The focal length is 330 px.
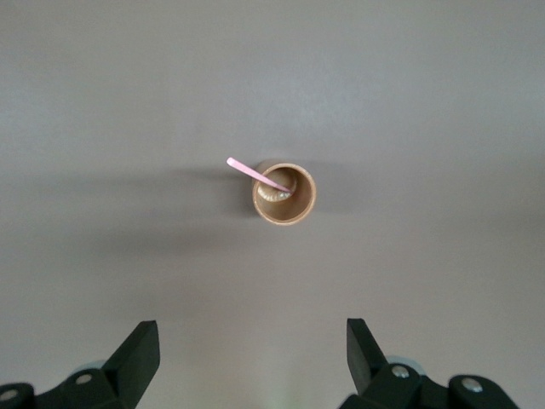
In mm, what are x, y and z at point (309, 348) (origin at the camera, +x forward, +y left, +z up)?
(618, -66, -269)

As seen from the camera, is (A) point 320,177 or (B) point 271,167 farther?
(A) point 320,177

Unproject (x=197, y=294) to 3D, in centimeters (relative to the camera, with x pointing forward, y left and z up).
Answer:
(57.7, 13.4, -15.5)

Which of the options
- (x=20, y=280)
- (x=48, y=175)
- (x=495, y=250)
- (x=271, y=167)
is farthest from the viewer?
(x=495, y=250)

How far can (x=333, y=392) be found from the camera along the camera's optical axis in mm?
643

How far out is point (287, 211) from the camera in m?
0.484

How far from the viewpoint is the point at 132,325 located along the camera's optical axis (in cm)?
58.1

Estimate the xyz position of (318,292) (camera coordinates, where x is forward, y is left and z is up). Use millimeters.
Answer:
(593, -80, -156)

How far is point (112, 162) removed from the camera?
51.7 centimetres

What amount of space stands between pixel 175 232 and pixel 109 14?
337mm

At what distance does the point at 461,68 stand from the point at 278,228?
15.50 inches

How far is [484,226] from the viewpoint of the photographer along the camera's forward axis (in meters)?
0.587

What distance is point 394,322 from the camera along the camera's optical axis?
61.8 cm

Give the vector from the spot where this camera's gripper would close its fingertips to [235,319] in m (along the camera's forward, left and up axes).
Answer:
(0.429, 0.060, -0.146)

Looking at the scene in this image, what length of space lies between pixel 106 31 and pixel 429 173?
554 millimetres

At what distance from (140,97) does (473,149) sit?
0.550 m

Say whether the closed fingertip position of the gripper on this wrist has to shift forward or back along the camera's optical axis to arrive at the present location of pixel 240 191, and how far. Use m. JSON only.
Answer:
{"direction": "forward", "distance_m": 0.378}

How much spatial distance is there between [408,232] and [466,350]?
286 millimetres

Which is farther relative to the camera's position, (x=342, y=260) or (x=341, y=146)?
(x=342, y=260)

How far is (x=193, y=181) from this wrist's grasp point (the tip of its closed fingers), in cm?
40.0

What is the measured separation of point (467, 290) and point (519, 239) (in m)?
0.131

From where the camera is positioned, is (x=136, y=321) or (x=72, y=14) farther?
(x=136, y=321)

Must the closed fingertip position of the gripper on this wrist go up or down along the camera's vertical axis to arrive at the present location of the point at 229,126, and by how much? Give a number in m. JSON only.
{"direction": "up", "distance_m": 0.184}

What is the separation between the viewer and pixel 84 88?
0.490 metres

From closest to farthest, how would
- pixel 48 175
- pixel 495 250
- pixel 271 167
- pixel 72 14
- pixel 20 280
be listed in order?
pixel 271 167
pixel 72 14
pixel 48 175
pixel 20 280
pixel 495 250

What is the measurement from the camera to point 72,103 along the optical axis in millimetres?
494

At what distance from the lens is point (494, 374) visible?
26.07 inches
